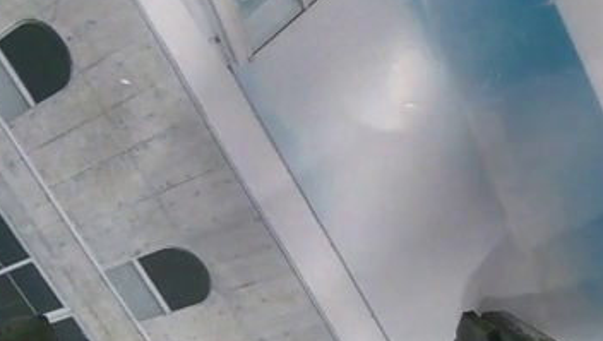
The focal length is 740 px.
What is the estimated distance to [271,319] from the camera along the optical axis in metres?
0.176

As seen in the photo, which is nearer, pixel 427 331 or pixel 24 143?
pixel 427 331

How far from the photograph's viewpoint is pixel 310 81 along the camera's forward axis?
0.477ft

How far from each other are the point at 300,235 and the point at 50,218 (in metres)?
0.070

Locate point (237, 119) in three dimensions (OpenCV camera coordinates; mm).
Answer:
(-13, -11, 155)

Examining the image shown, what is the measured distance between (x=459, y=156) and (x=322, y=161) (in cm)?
2.8

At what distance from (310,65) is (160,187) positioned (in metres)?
0.050

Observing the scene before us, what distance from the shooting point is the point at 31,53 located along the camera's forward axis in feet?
0.551

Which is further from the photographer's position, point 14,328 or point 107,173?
point 107,173

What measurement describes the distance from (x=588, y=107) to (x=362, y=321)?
6.9cm

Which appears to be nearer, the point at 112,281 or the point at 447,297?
the point at 447,297

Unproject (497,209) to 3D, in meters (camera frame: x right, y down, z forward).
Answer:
(0.038, 0.008, 0.143)

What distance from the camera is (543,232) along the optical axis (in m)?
0.142

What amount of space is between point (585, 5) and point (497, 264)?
0.053 metres

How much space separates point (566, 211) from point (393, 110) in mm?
38

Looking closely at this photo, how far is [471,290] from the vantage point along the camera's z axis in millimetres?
153

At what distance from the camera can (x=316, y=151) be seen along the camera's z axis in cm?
15.2

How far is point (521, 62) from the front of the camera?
130 mm

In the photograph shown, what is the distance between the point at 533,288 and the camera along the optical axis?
0.483 feet

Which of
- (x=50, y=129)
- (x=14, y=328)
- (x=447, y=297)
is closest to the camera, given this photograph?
(x=14, y=328)

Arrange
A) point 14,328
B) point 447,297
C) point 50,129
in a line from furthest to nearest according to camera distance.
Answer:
1. point 50,129
2. point 447,297
3. point 14,328

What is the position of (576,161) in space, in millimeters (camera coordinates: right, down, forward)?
(50, -1, 133)

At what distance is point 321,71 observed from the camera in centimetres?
14.4
